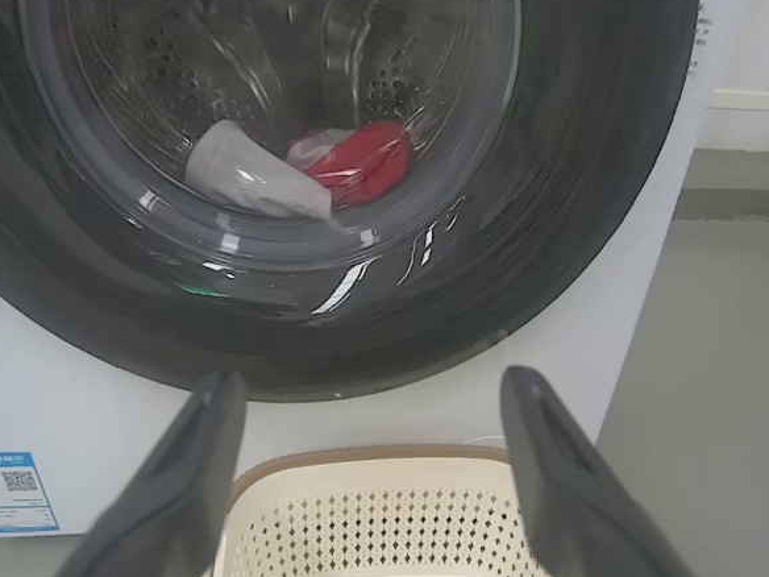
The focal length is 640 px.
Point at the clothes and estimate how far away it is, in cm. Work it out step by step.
Position in the image: (352, 158)
Edge pixels: (307, 174), (411, 152)
Span in the image = √((411 − 307)² + (174 − 152)²) = 106 px
Actual span ≈ 8.7 cm
Distance = focal length × actual span / span in the image = 640 × 8.7 / 106 = 52.5 cm
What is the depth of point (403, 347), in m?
0.454
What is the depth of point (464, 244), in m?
0.433
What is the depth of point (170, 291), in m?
0.434
